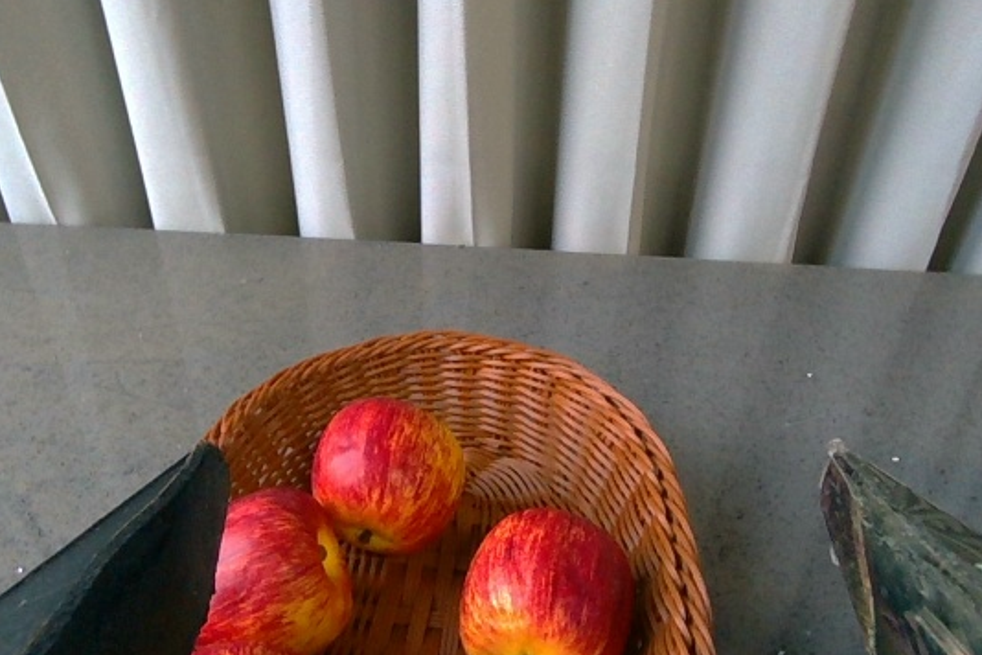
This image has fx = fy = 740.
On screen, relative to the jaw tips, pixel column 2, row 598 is lower.
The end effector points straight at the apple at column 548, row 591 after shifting 2.8 centimeters to the right and 15.6 centimeters down.
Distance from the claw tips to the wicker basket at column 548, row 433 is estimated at 32.2 centimeters.
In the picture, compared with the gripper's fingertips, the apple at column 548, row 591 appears lower.
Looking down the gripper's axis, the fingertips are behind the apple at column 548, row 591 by 10.7 centimeters.
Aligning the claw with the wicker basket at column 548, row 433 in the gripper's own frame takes 4.7 centimeters to the right and 19.7 centimeters down.
